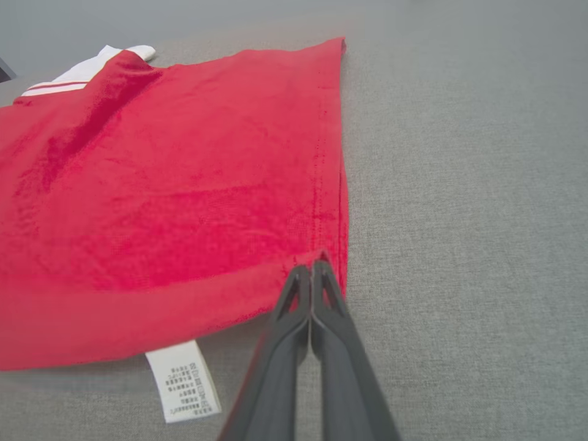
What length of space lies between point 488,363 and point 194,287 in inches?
6.32

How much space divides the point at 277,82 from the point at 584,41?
0.269 meters

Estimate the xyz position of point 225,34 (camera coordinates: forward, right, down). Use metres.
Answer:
(0.393, -0.085, -0.229)

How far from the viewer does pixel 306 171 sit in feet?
0.690

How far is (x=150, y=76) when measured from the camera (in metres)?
0.320

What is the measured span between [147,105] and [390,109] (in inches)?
8.82

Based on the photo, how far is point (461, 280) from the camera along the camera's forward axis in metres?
0.161

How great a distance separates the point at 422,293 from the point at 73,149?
307mm

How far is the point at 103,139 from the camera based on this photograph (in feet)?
0.921

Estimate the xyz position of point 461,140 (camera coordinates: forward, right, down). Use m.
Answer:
(0.209, 0.116, -0.055)

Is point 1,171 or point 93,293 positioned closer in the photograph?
point 93,293

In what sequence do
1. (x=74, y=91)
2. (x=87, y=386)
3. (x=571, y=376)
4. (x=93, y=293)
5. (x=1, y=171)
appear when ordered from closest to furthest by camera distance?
(x=571, y=376) → (x=87, y=386) → (x=93, y=293) → (x=1, y=171) → (x=74, y=91)

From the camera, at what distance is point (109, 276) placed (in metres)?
0.197

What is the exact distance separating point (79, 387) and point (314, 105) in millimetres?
246

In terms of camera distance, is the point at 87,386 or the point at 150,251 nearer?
the point at 87,386

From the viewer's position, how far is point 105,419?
15.2 cm

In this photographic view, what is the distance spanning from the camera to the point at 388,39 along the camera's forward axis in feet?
1.002

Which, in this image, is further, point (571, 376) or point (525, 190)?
point (525, 190)

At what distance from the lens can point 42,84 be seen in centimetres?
37.3

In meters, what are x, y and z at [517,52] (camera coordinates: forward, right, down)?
(0.255, 0.191, -0.143)

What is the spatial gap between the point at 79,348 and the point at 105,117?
0.219m

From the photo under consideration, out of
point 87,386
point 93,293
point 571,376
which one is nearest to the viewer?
point 571,376

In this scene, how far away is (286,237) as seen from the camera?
0.181 m
